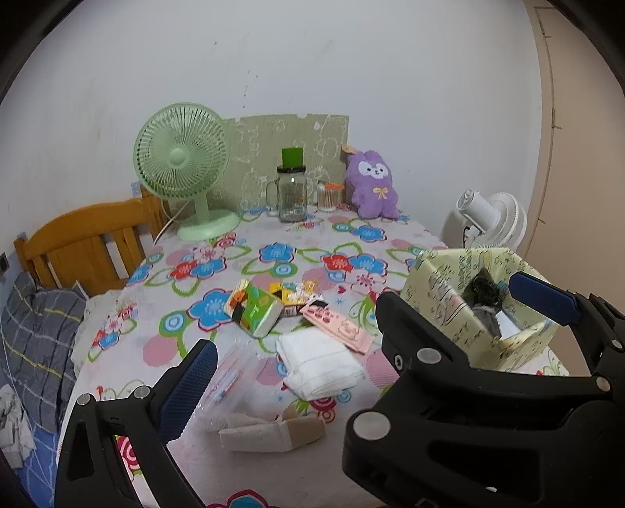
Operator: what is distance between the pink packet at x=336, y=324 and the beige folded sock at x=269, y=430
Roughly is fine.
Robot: About 0.14 meters
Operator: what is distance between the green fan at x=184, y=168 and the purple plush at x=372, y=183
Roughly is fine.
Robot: About 0.46 meters
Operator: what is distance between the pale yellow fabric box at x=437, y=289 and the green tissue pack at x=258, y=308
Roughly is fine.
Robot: About 0.20 meters
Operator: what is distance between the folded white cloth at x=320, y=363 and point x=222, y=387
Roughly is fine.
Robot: About 0.10 meters
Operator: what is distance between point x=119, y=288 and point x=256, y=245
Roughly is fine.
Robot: About 0.62 meters
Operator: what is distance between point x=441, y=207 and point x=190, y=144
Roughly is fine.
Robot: About 0.85 meters
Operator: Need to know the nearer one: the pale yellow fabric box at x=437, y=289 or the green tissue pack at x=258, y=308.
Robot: The pale yellow fabric box
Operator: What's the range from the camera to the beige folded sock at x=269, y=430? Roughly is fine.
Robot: About 0.17 meters
